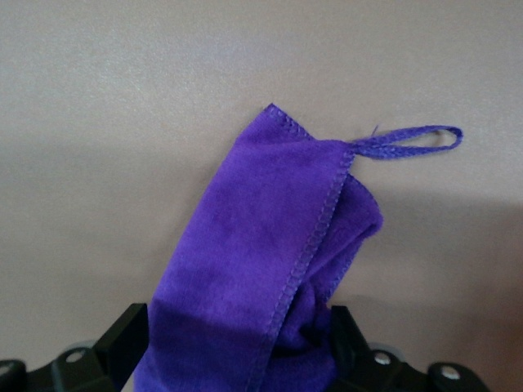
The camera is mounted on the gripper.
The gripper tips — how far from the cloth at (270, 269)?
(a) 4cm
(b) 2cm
(a) 4cm

